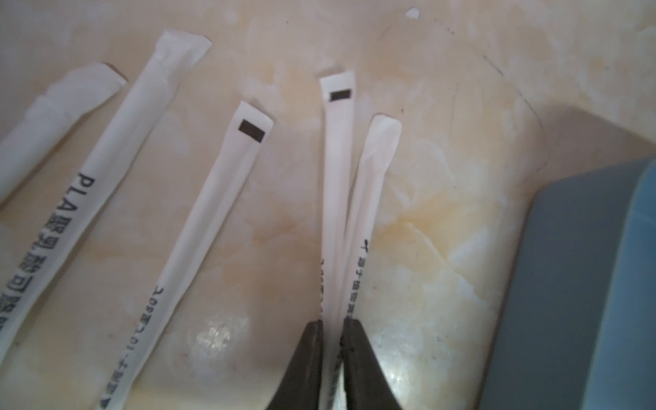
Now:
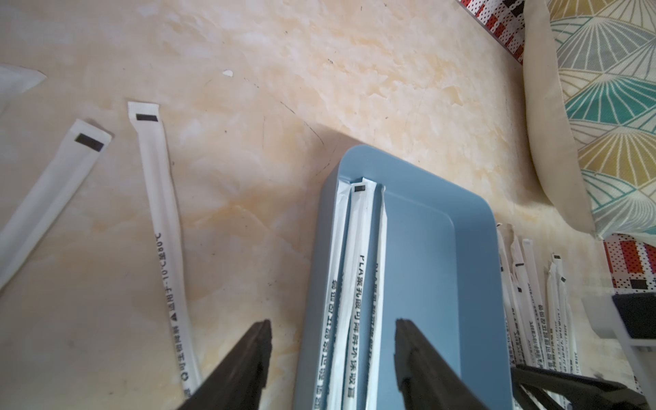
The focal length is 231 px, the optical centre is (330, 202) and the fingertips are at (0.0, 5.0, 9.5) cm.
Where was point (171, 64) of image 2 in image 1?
[341, 9]
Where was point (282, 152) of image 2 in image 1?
[476, 142]
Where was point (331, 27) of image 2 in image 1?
out of view
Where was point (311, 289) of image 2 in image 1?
[494, 355]
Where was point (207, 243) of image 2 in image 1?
[369, 272]
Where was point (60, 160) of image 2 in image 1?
[225, 154]
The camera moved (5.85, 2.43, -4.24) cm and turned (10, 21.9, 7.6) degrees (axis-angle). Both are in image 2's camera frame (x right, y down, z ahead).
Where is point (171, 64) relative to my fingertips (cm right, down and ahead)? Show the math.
Same point in image 1: (341, 9)
Lens distortion: small
With the camera's turn undone = (341, 9) rotated by (-10, -21.9, -7.6) degrees = (231, 64)
Shift in x = 231 - 171 = 60 px
Pixels from centre = 231 - 330 = -99 px
Depth = (focal length · move right - pixels from centre · move ahead) / shift = (231 · 5.85 - (-99) · (-4.24)) / 60 = (1351.35 - 419.76) / 60 = 931.59 / 60 = 15.5 cm
Right of the camera ≈ -10.8 cm
Down from the camera ≈ -8.7 cm
From the fingertips = (right, down, depth) - fingertips = (-10.8, -8.7, 15.5) - (0.0, 5.0, 9.5) = (-10.8, -13.7, 6.0) cm
Between the fingers? no
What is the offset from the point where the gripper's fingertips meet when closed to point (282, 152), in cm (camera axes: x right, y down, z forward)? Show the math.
Same point in image 1: (476, 142)
Lens distortion: small
With the camera's turn undone = (476, 142) rotated by (-10, -21.9, -7.6) degrees = (365, 179)
Shift in x = 365 - 282 = 83 px
Pixels from centre = 365 - 330 = 35 px
Depth = (focal length · move right - pixels from centre · move ahead) / shift = (231 · 5.85 - 35 · (-4.24)) / 83 = (1351.35 - (-148.4)) / 83 = 1499.75 / 83 = 18.1 cm
Right of the camera ≈ -3.8 cm
Down from the camera ≈ -3.7 cm
From the fingertips = (right, down, depth) - fingertips = (-3.8, -3.7, 18.1) - (0.0, 5.0, 9.5) = (-3.8, -8.7, 8.6) cm
Between the fingers? no
